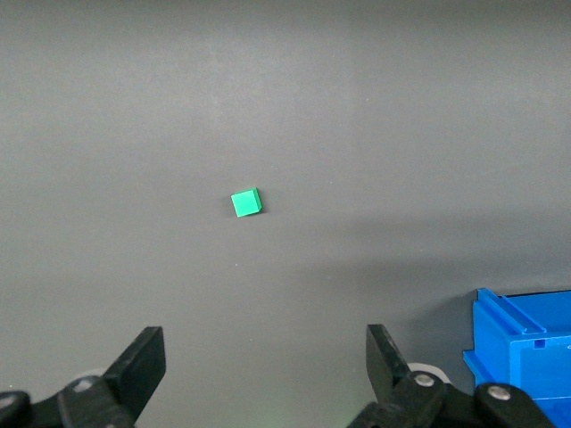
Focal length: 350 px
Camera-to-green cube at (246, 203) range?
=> 0.533 meters
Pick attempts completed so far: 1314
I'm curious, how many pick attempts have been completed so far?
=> So far, 1314 pick attempts have been completed.
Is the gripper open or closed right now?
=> The gripper is open, with its two fingers spread apart.
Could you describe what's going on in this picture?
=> A small green block sits on a plain grey surface, with part of a blue plastic bin at the lower right. Two black gripper fingers with metal screws reach in from the bottom edge.
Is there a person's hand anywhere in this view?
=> No, there isn't.
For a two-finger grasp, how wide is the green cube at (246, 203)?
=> 0.044 meters
